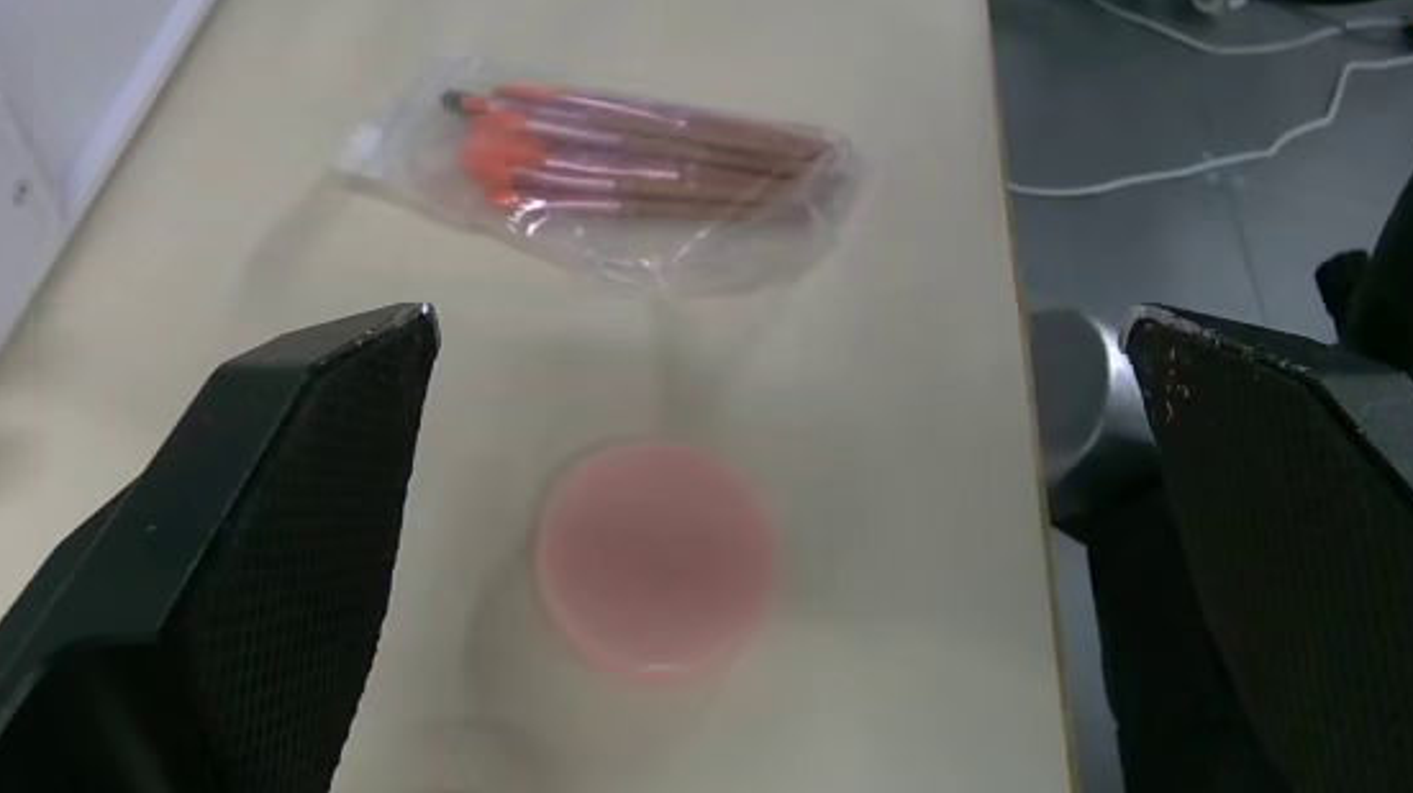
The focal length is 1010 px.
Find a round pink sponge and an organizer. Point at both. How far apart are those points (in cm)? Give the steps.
Round pink sponge: at (657, 558), depth ≈ 22.7 cm
Organizer: at (19, 68), depth ≈ 23.0 cm
Difference across the image ≈ 18.4 cm
Depth difference = 23.0 − 22.7 = 0.3 cm
Straight-line distance = √(difference across the image² + depth difference²) = √(18.4² + 0.3²) = 18.4 cm
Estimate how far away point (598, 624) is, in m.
0.22
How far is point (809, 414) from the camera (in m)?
0.27
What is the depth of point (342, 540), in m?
0.08
